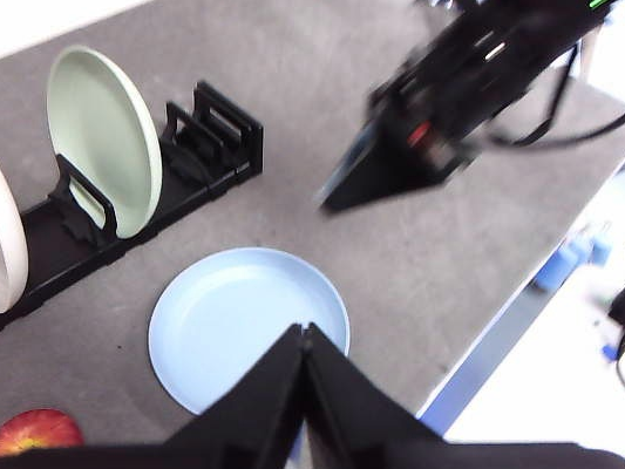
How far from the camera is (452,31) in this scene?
0.336 m

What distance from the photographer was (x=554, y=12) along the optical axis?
0.987 ft

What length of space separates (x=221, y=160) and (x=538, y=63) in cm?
42.5

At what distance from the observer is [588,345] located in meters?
0.570

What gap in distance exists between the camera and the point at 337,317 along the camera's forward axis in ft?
1.811

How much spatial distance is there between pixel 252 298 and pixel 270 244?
8.0 cm

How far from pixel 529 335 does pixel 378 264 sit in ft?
0.580

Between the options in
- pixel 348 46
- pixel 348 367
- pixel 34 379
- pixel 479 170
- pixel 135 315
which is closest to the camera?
pixel 348 367

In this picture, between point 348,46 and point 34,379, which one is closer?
point 34,379

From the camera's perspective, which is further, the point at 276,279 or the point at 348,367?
the point at 276,279

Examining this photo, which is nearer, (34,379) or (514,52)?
(514,52)

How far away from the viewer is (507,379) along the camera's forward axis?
21.32 inches

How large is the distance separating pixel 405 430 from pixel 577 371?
546 millimetres

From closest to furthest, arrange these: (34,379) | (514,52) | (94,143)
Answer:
(514,52) < (34,379) < (94,143)

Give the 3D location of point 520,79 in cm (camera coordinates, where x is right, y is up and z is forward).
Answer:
(12.4, 9.3, 32.2)

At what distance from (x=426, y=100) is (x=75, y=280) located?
0.421 meters

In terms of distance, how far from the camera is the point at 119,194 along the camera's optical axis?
23.12 inches

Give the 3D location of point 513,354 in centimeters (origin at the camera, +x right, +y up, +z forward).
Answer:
(20.8, -12.5, 55.9)

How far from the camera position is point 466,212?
680 millimetres

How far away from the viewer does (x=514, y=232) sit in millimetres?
667

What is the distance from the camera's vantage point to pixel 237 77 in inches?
31.85

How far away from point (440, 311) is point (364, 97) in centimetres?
37.0

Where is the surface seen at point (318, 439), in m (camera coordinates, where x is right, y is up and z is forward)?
(0.001, -0.039, 0.101)
